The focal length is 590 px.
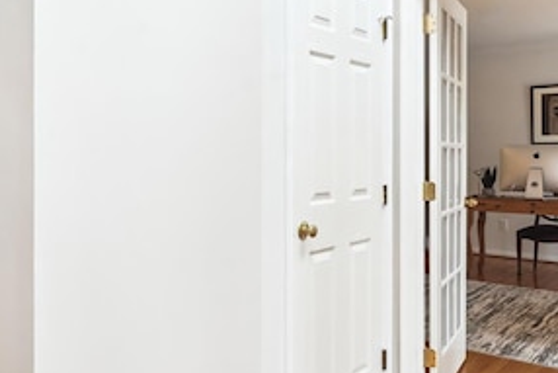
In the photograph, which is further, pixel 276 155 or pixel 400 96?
pixel 400 96

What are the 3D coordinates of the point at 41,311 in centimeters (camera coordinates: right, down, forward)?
(-78, 41, 189)

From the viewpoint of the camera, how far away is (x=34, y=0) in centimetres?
184

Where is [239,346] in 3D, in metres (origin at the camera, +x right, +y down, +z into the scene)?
(-0.14, 0.53, 1.99)

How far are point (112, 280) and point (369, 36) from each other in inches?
57.7

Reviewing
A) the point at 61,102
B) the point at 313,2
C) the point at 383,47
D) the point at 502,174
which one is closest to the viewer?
the point at 61,102

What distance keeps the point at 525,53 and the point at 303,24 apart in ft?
17.3

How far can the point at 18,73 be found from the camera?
75.7 inches

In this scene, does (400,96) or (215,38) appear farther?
(400,96)

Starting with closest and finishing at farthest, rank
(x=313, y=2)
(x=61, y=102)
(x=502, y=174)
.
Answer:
(x=61, y=102)
(x=313, y=2)
(x=502, y=174)

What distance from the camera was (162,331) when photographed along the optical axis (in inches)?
76.9

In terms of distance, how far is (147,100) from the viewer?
190 centimetres

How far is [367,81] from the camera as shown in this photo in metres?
2.53

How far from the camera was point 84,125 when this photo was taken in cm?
188

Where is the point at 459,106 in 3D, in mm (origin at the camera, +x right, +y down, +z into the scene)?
(972, -445, 3297)

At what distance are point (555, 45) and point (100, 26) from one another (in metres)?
5.84

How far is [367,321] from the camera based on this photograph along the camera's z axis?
2.60 metres

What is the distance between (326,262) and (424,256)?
0.65 meters

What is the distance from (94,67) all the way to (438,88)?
161 centimetres

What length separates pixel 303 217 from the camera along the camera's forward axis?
2191 mm

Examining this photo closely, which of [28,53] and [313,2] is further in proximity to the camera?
[313,2]

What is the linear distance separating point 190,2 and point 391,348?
5.78ft

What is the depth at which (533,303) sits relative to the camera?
4857 mm
